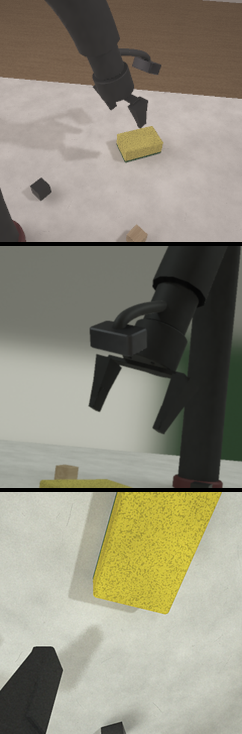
(1) If you stretched a string from the cube at x=113, y=733 straight to the sponge at x=152, y=538, how long would it be?
[1] 4.0 centimeters
[2] 13.3 centimeters
[3] 24.2 centimeters
[4] 7.3 centimeters
Solution: 3
(2) Looking at this photo, what's the depth of point x=141, y=707?
[1] 53.3 centimeters
[2] 28.5 centimeters
[3] 15.3 centimeters
Solution: 2
(3) Measure the straight-line distance from point x=160, y=686 to point x=63, y=659.
[1] 5.5 centimeters
[2] 8.1 centimeters
[3] 3.7 centimeters
[4] 12.1 centimeters
Solution: 4
